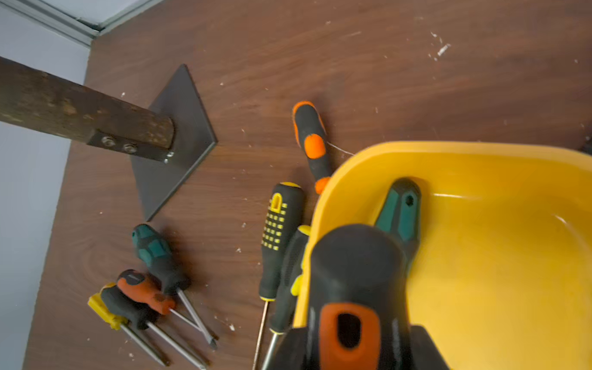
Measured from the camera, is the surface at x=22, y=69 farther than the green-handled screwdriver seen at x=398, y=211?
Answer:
yes
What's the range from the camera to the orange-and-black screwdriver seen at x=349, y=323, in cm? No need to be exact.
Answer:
I'd estimate 7 centimeters.
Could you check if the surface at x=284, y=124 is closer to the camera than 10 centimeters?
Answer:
no
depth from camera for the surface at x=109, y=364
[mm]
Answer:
Roughly 413 millimeters from the viewpoint.
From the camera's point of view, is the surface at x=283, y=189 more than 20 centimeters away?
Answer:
yes
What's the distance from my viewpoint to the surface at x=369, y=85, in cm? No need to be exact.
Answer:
Close to 25 centimeters.
